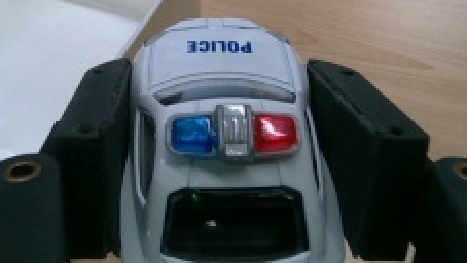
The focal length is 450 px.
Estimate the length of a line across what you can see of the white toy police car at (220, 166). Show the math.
Actual span ≈ 3.8 cm
Endpoints: (126, 166), (326, 166)
Span in the image = 326 − 126 = 200 px
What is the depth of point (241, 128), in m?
0.078
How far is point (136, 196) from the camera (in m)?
0.081
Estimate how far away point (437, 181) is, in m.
0.067
